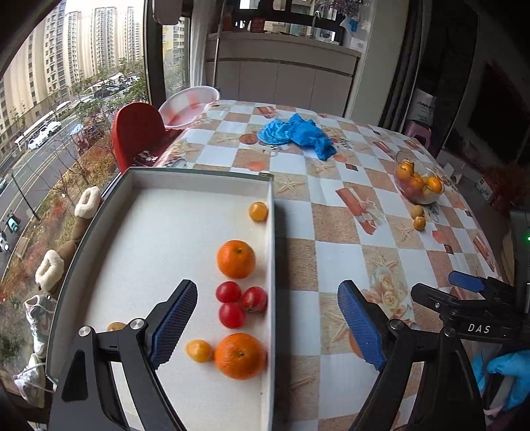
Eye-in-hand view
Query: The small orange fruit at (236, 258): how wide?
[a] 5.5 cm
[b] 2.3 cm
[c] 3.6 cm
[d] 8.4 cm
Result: c
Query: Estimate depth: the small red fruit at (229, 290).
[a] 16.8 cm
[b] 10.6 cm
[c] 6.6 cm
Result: a
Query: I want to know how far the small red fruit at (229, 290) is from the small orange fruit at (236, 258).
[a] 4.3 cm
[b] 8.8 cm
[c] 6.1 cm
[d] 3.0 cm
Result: d
